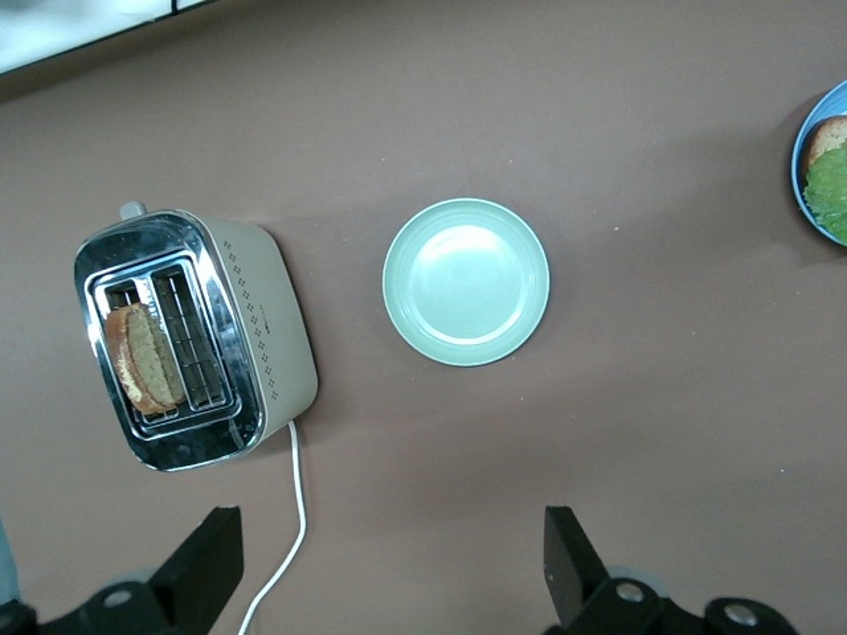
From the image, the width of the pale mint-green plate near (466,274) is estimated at 19.7cm.
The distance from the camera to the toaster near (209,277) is 47.8cm.
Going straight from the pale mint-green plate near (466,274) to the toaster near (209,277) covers 29.1cm.
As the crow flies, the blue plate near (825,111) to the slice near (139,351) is 75.2cm.
